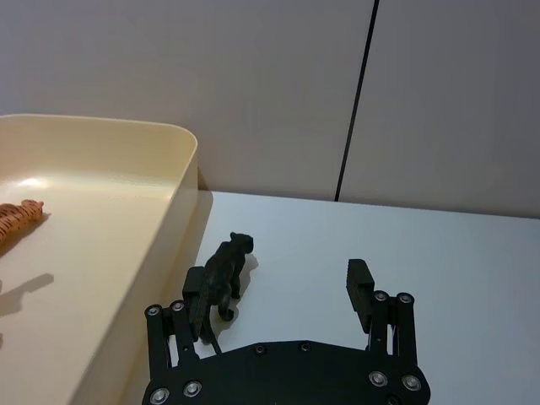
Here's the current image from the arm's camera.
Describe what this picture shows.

A black two-fingered gripper is over a white surface beside a small black toy animal, with a cream-colored bin holding an orange striped object on the left.

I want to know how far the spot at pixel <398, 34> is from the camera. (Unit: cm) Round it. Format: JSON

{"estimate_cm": 30}

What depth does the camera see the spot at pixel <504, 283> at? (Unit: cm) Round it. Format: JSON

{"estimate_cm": 33}

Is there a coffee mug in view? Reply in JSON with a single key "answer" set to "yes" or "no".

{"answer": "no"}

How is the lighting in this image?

The lighting is soft and a bit dim, with gentle shadows on the white surface and in the bin.

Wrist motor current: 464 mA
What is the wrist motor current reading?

The wrist motor current reads 464 mA.

